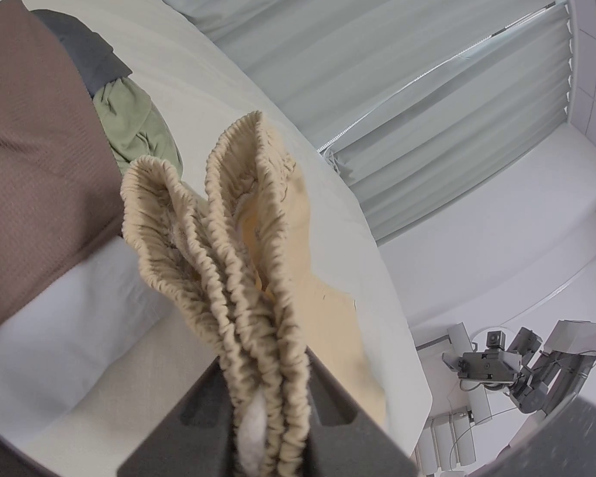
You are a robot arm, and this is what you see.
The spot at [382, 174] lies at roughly 5ft from the camera.
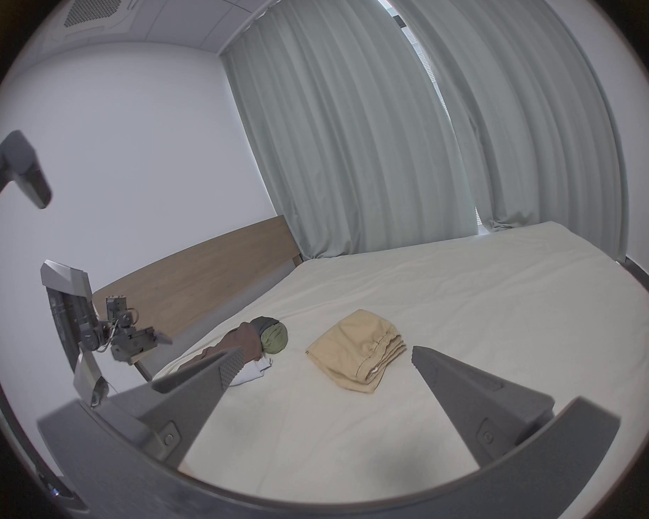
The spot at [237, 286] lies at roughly 4ft from the camera.
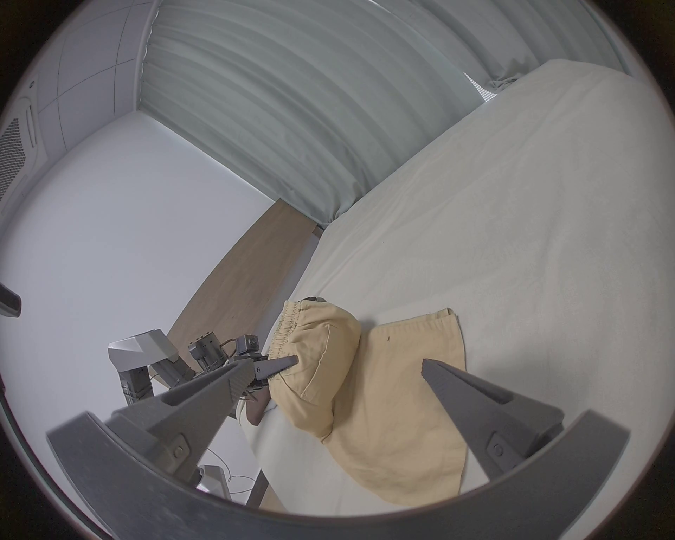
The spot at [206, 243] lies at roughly 3ft from the camera.
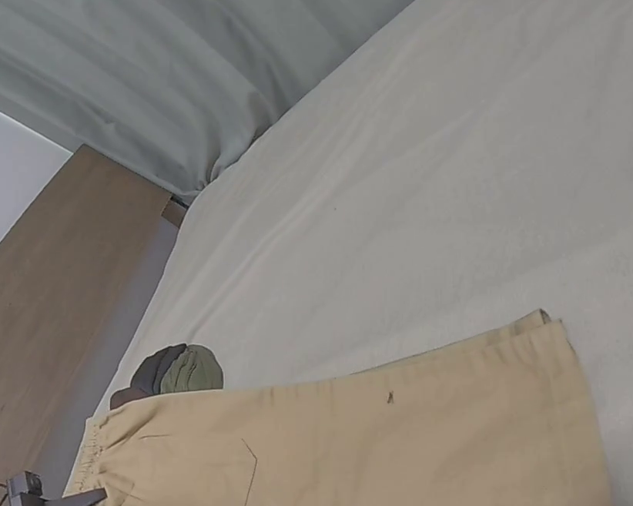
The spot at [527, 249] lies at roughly 1ft from the camera.
